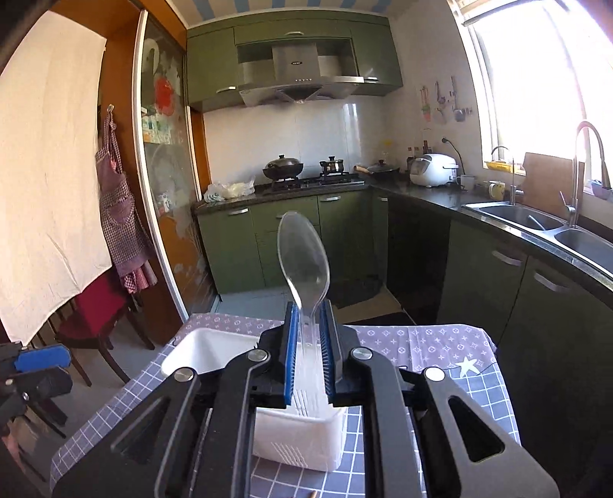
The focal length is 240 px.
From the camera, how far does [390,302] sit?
160.8cm

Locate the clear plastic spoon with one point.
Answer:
[305,268]

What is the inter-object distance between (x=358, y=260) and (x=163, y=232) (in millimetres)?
1414

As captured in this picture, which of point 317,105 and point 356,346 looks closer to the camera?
point 356,346

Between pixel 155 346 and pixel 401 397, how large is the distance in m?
1.81

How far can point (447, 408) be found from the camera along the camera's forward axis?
0.05 m

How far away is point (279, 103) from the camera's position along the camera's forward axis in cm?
184.1

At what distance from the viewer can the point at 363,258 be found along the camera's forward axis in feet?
6.10

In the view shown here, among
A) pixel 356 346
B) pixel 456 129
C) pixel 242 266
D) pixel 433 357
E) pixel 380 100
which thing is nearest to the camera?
pixel 356 346

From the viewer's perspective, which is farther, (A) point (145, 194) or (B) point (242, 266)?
(B) point (242, 266)

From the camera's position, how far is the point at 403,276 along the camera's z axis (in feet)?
4.47

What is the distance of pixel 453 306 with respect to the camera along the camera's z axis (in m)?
0.87

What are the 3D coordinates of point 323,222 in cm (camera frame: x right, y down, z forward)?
(12.1, -19.2, 170.6)

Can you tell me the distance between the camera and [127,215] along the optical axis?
0.94 meters

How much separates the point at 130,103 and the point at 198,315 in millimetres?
1146

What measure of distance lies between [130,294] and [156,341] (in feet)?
1.29

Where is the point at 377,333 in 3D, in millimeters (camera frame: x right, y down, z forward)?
(123, 146, 379)

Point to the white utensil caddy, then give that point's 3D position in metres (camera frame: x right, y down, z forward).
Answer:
(303,437), at (-0.002, 0.125, 0.120)

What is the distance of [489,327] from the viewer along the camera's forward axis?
622 mm
